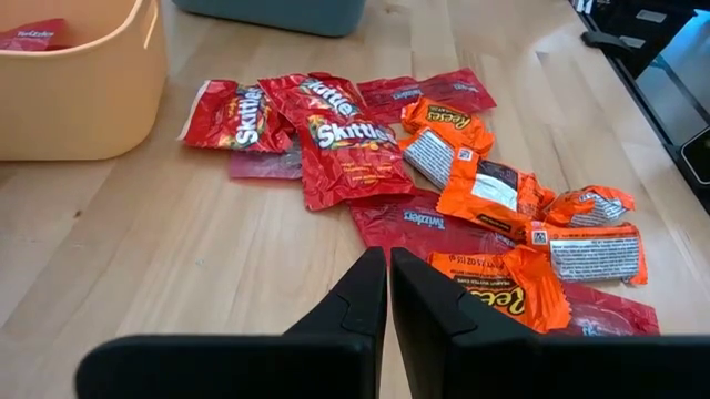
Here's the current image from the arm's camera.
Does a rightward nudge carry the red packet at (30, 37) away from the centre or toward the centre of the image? Toward the centre
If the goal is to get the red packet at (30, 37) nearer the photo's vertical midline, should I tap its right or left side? Left
